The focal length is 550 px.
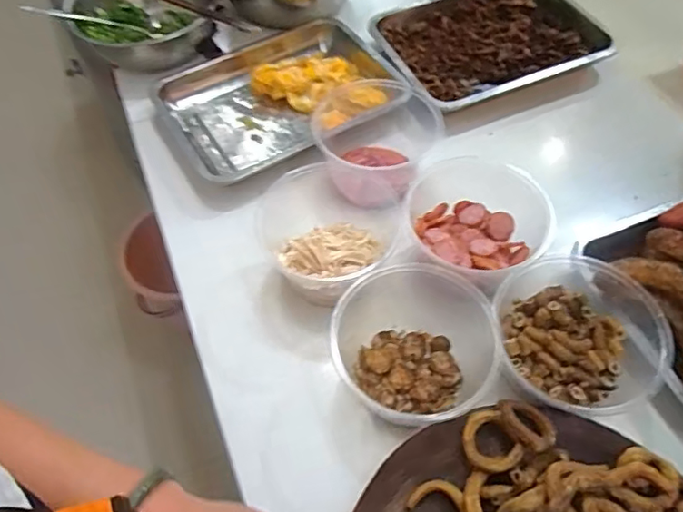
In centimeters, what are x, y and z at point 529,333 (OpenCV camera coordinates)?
(20.1, 8.3, 59.6)

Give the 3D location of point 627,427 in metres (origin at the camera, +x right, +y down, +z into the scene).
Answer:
(0.295, 0.177, 0.580)

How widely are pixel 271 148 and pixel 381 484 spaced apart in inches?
20.51

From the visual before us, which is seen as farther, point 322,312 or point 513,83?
point 513,83

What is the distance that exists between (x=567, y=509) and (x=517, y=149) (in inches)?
22.49

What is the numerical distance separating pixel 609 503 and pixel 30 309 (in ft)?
5.774

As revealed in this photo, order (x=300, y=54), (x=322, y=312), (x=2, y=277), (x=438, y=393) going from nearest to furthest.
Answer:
(x=438, y=393) → (x=322, y=312) → (x=300, y=54) → (x=2, y=277)

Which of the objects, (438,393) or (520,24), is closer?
(438,393)

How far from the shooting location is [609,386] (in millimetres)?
588

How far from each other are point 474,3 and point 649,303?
67.8cm

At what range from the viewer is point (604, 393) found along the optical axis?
0.584m

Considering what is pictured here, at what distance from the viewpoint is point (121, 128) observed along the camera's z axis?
5.835ft

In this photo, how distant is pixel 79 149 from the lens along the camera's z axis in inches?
71.07

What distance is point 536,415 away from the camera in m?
0.555

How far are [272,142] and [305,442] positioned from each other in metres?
0.467

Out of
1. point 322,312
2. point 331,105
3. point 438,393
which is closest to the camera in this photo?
point 438,393

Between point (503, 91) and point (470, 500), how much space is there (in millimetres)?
608

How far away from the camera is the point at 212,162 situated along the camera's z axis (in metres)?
0.846

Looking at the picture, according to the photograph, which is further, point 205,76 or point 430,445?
point 205,76

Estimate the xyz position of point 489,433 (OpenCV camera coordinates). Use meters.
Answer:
(0.148, 0.178, 0.560)

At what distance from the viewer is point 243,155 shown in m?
0.854

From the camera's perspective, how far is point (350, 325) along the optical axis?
0.655 m

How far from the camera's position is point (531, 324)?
612mm
